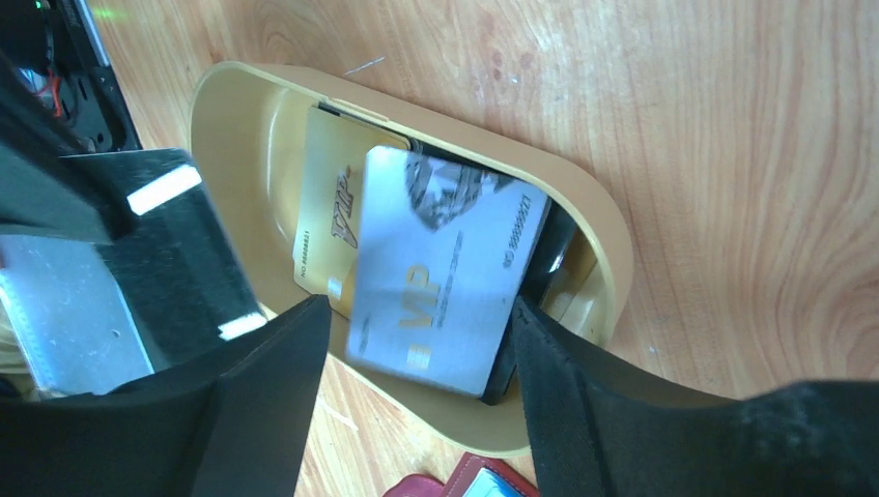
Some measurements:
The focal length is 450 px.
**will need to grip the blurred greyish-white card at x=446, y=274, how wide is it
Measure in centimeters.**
5.9cm

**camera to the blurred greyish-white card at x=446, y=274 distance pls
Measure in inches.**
6.0in

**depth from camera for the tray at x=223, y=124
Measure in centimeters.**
20.0cm

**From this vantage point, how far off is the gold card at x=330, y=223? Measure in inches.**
7.6in

